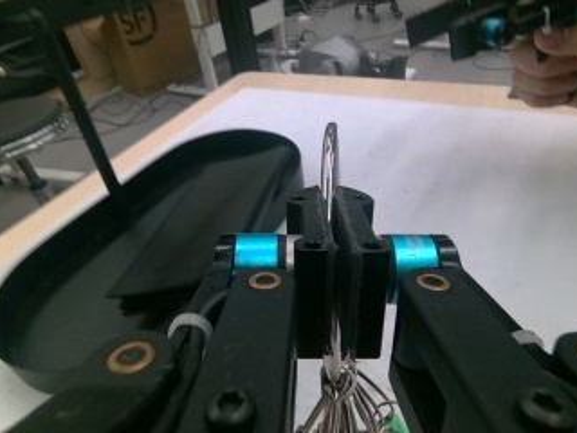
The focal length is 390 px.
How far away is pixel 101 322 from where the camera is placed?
11.17 inches

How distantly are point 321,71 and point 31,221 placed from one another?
1672 millimetres

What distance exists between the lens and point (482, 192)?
0.341 metres

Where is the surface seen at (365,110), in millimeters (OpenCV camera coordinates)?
(97, -133, 493)

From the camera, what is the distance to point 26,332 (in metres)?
0.284

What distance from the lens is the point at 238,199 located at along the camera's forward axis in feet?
1.012

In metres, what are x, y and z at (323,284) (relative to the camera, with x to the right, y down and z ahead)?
(0.007, 0.014, 0.082)

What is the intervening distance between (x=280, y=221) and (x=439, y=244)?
252 millimetres

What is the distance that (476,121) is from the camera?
439 mm

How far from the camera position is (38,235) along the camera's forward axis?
40.7 centimetres

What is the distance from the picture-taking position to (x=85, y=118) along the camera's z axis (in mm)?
307

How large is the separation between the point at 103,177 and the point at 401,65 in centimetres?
176.9

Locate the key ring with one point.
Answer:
(329, 172)

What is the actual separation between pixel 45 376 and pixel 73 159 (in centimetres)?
194.4

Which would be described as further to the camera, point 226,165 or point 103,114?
point 103,114

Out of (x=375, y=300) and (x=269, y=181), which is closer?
(x=375, y=300)

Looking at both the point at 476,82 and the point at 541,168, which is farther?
the point at 476,82

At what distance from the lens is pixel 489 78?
203.3cm
